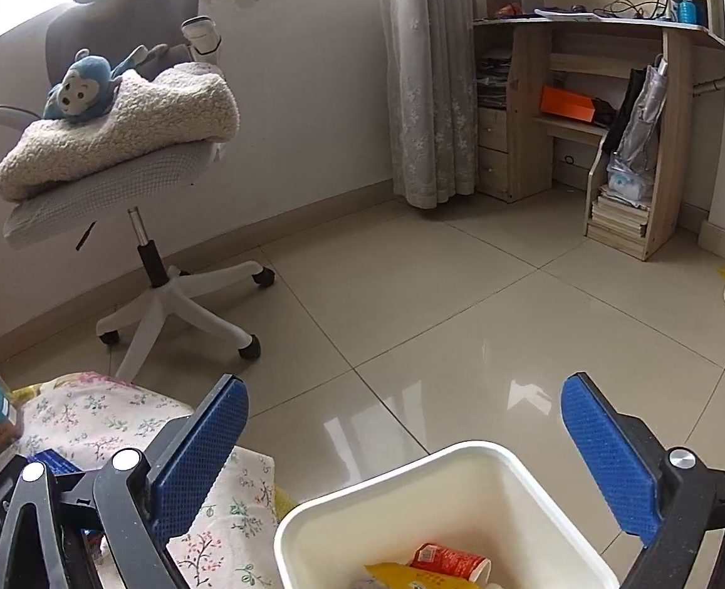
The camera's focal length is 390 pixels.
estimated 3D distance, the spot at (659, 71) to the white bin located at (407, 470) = 1038 millimeters.
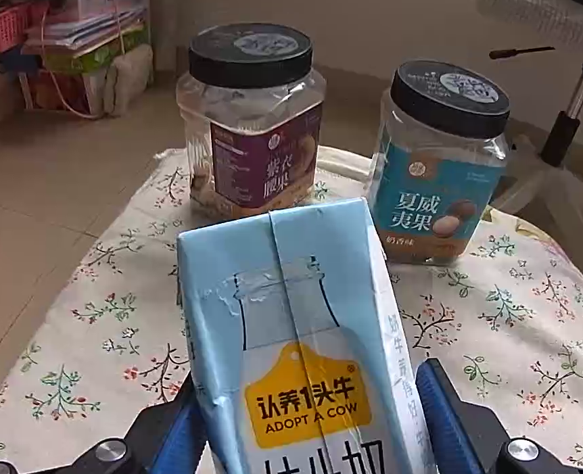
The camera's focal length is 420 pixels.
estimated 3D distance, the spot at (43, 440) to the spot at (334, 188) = 348 millimeters.
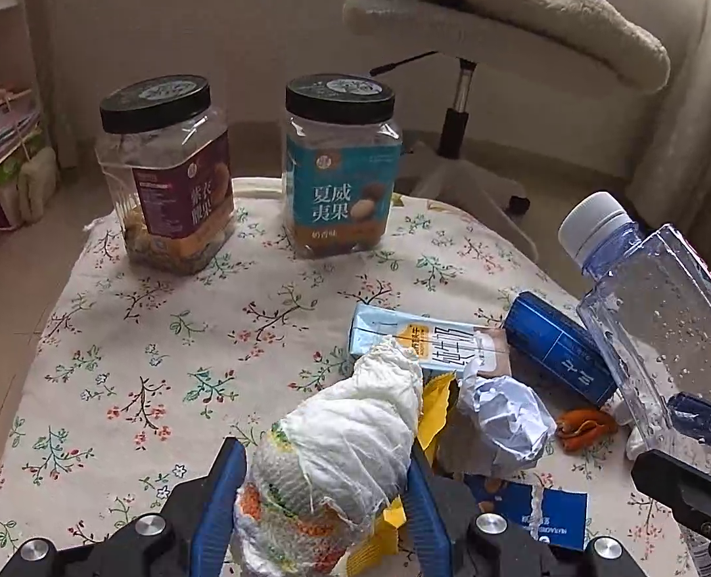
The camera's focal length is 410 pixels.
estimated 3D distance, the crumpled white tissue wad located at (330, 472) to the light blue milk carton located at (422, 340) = 206 millimeters.
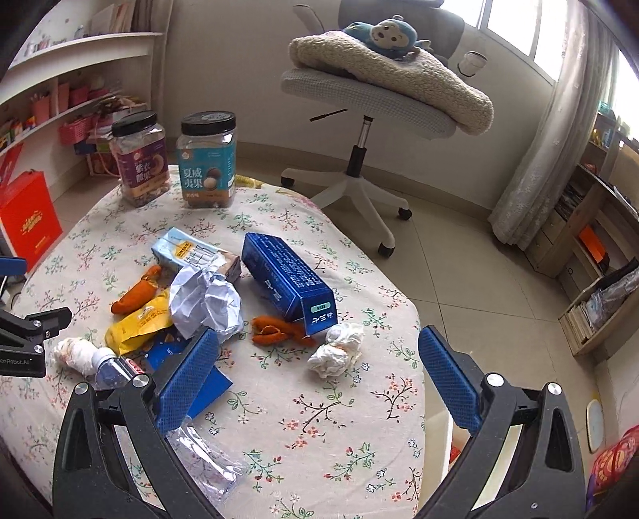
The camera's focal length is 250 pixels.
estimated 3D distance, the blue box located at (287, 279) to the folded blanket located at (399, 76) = 513 millimeters.
